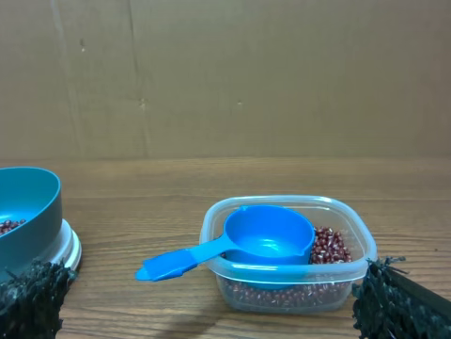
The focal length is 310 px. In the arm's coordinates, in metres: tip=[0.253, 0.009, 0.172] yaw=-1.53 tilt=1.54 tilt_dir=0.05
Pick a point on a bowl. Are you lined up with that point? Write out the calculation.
Bowl: at (14, 193)
Where the gripper would land, going straight down: below the picture
Gap right in the picture: about -0.257 m
Gap up in the picture: about 0.253 m
Picture right, in the arm's axes = (cos(yaw), sin(yaw)) = (cos(-1.53), sin(-1.53)) = (0.041, -0.999)
Picture up, in the arm's axes = (-sin(yaw), cos(yaw)) = (0.999, 0.041)
Move = gap right * picture right + gap up * picture up = -0.257 * (0.041, -0.999) + 0.253 * (0.999, 0.041) = (0.242, 0.267) m
New position = tip + move = (0.253, 0.009) + (0.242, 0.267) = (0.495, 0.276) m
Distance to move = sqrt(0.242^2 + 0.267^2) = 0.360 m
Lined up (within 0.02 m)? 0.360 >= 0.02, so no
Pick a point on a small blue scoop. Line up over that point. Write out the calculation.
Small blue scoop: at (267, 238)
Where the gripper would land, going straight down: below the picture
Gap right in the picture: about 0.050 m
Gap up in the picture: about 0.193 m
Picture right, in the arm's axes = (cos(yaw), sin(yaw)) = (cos(-1.53), sin(-1.53)) = (0.041, -0.999)
Picture up, in the arm's axes = (-sin(yaw), cos(yaw)) = (0.999, 0.041)
Move = gap right * picture right + gap up * picture up = 0.050 * (0.041, -0.999) + 0.193 * (0.999, 0.041) = (0.195, -0.042) m
New position = tip + move = (0.253, 0.009) + (0.195, -0.042) = (0.448, -0.033) m
Distance to move = sqrt(0.195^2 + (-0.042)^2) = 0.199 m
Lined up before moving (within 0.02 m)? 0.199 >= 0.02, so no
